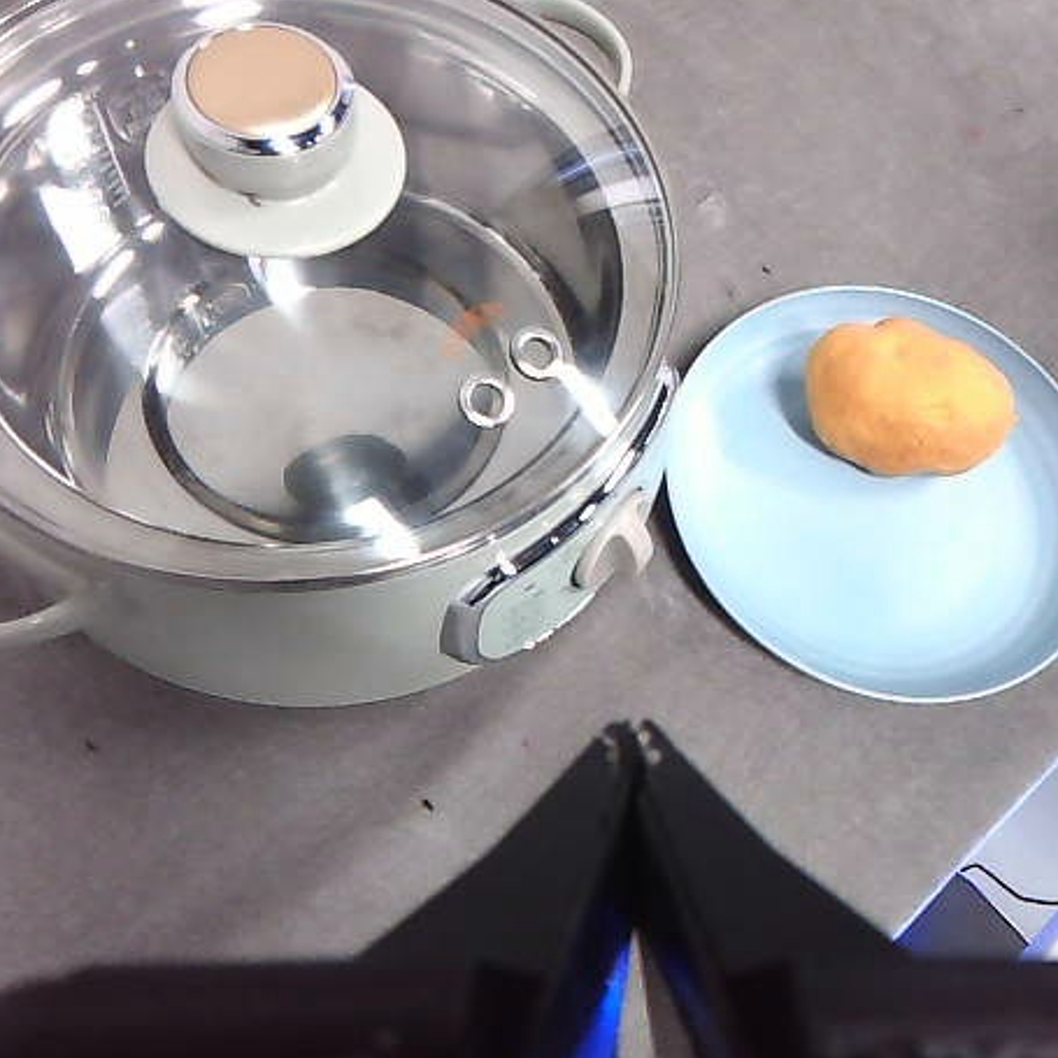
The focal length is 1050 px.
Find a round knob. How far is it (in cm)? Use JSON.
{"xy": [259, 94], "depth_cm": 27.8}
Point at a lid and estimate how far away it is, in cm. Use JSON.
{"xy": [452, 210], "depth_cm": 41.0}
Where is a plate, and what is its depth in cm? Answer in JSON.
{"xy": [896, 587], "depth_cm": 45.5}
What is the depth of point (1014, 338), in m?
0.525
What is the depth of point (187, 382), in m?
0.415
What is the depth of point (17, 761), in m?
0.386
